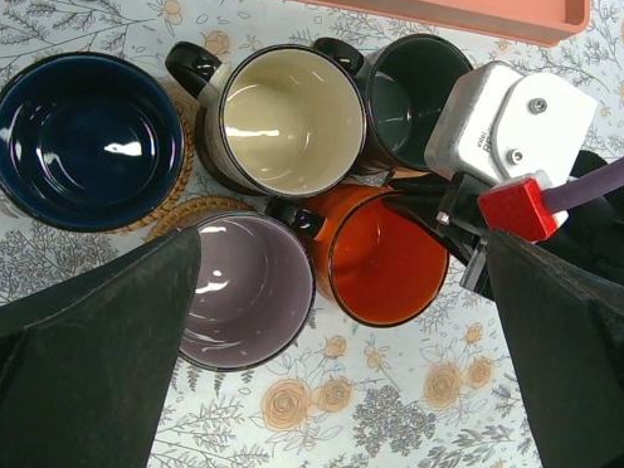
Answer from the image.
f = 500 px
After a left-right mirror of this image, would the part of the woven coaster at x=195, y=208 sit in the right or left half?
right
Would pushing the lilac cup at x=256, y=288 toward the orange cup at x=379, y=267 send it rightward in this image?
yes
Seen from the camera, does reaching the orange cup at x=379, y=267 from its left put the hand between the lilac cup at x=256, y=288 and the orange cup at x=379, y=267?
yes
